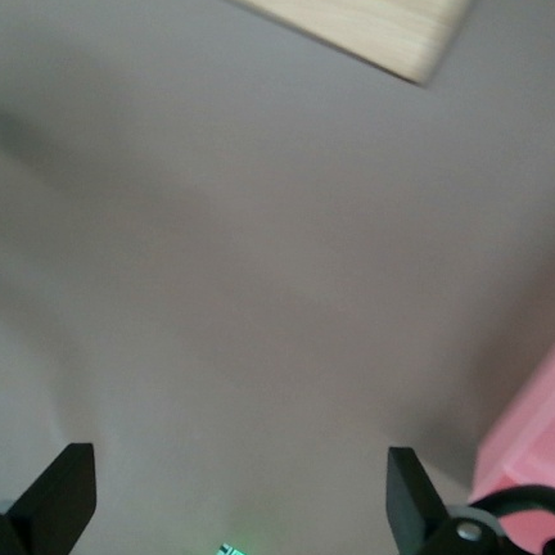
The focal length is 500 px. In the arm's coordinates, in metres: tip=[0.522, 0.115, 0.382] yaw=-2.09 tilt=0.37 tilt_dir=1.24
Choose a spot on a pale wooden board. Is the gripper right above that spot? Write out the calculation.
Pale wooden board: pixel (401, 28)
Spot straight below the gripper: (394, 268)
Offset right in the picture ≈ 0.003 m
Offset up in the picture ≈ 0.229 m
Picture right, in the arm's axes = (cos(yaw), sin(yaw)) = (cos(-2.09), sin(-2.09)) = (-0.496, -0.868)
Picture up, in the arm's axes = (-sin(yaw), cos(yaw)) = (0.868, -0.496)
Move = offset right * picture right + offset up * picture up = 0.003 * (-0.496, -0.868) + 0.229 * (0.868, -0.496) = (0.197, -0.116) m
New position = tip + move = (0.522, 0.115) + (0.197, -0.116) = (0.719, -0.001) m
Distance to move = sqrt(0.197^2 + (-0.116)^2) = 0.229 m
Lined up (within 0.02 m)? 0.229 >= 0.02, so no
